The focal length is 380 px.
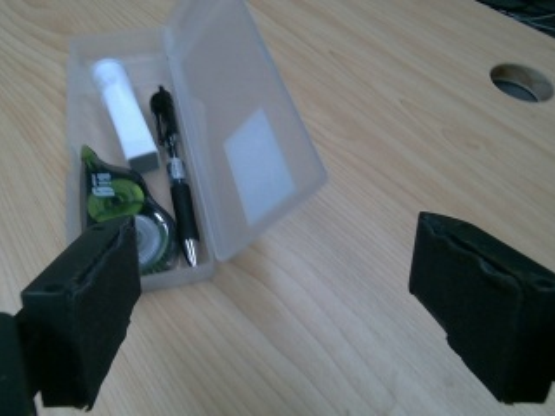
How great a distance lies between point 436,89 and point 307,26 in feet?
0.410

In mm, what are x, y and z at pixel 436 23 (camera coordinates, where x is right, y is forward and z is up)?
(148, 368, 174)

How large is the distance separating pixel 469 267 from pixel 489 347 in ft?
0.049

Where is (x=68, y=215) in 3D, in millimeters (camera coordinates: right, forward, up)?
(-123, 211, -5)

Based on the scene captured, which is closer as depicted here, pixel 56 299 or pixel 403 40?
pixel 56 299

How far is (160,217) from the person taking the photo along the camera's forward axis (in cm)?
20.4

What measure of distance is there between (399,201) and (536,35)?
261 mm

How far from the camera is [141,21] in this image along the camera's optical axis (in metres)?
0.325

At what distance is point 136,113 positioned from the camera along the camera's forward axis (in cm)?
23.3

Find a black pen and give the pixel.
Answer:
(174, 177)

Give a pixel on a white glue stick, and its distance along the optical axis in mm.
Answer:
[122,110], 232 mm

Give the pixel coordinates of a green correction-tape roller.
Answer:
(120, 203)

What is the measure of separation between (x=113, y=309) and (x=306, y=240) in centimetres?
15.5

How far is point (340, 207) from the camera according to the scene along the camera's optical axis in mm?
238

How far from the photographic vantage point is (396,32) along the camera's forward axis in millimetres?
354

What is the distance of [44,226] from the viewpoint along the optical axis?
0.674 ft

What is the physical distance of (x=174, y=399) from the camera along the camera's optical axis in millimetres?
168

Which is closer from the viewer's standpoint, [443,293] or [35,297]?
[35,297]

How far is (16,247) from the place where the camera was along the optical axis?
197 mm

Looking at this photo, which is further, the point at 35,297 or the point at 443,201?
the point at 443,201
